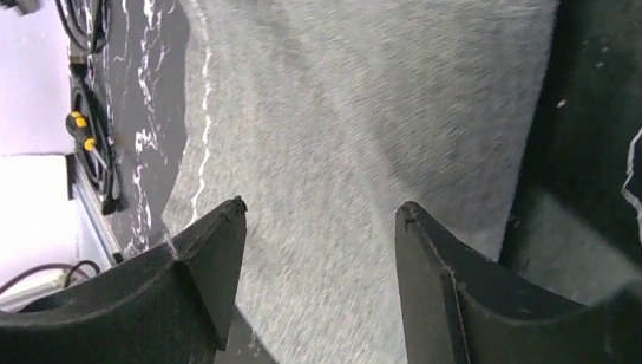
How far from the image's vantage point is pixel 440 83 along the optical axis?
6.40 inches

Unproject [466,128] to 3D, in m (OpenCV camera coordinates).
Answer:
(0.047, -0.017, 0.162)

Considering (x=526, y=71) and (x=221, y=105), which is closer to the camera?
(x=526, y=71)

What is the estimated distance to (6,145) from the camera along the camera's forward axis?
2.280 feet

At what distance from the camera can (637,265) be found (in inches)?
5.49

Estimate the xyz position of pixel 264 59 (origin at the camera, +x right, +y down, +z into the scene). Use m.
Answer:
(-0.028, -0.062, 0.257)

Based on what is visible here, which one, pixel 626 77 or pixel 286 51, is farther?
pixel 286 51

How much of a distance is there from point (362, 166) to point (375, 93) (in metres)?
0.04

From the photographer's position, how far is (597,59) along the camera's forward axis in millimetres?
134

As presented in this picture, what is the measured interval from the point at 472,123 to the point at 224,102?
17.9cm

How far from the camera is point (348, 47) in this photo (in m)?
0.19

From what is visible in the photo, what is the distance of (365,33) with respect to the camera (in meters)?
0.18

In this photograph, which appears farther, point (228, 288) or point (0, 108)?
point (0, 108)

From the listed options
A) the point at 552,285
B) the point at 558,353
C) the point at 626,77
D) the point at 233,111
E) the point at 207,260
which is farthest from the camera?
the point at 233,111

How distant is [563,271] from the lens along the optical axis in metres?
0.16

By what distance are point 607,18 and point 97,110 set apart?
0.56 meters

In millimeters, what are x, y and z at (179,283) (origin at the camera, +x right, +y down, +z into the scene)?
(-25, 17, 92)

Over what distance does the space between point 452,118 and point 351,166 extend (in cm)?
6.7

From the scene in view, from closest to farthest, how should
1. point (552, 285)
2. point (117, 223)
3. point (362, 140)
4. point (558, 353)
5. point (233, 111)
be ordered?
point (558, 353)
point (552, 285)
point (362, 140)
point (233, 111)
point (117, 223)

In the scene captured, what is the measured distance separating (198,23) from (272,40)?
0.273ft

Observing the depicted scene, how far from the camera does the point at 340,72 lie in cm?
20.5

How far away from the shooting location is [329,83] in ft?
0.70

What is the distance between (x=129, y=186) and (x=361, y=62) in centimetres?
42.0
